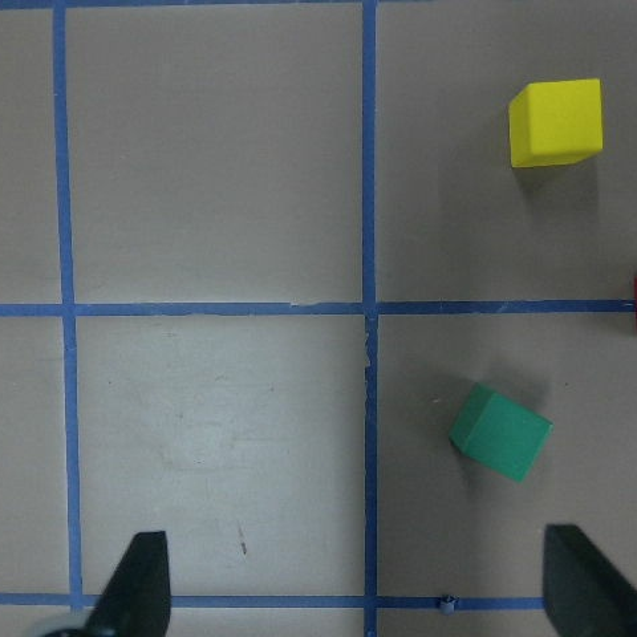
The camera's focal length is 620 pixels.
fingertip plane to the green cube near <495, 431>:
27.1 centimeters
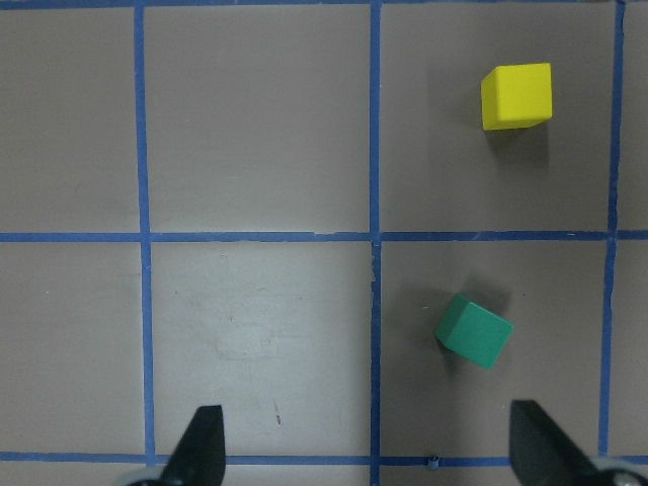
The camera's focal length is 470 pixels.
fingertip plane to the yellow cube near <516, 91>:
28.5 centimeters
